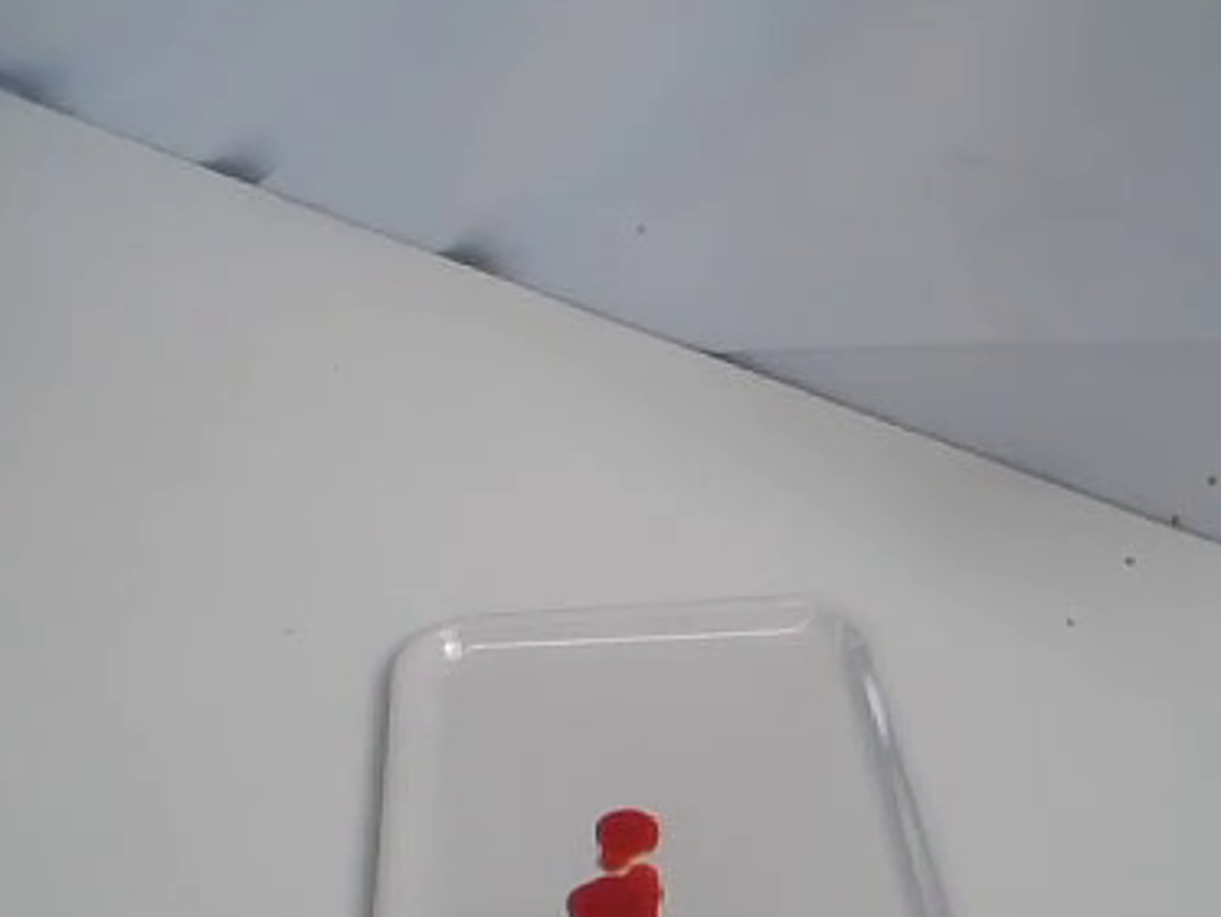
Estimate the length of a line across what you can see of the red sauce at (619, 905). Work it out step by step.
Physical size ~ 3.1 cm
Opposite edges: (567, 905), (659, 905)
Apparent size = 659 - 567 = 92 px
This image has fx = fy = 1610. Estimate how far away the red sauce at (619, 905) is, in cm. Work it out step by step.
Distance from the camera = focal length * physical size / apparent size = 1610 * 3.1 / 92 = 54.2 cm
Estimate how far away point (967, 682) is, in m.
0.649
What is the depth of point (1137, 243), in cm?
67.1
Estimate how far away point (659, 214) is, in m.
0.824
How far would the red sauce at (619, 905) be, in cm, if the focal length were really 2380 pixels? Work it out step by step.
Distance from the camera = focal length * physical size / apparent size = 2380 * 3.1 / 92 = 80.2 cm
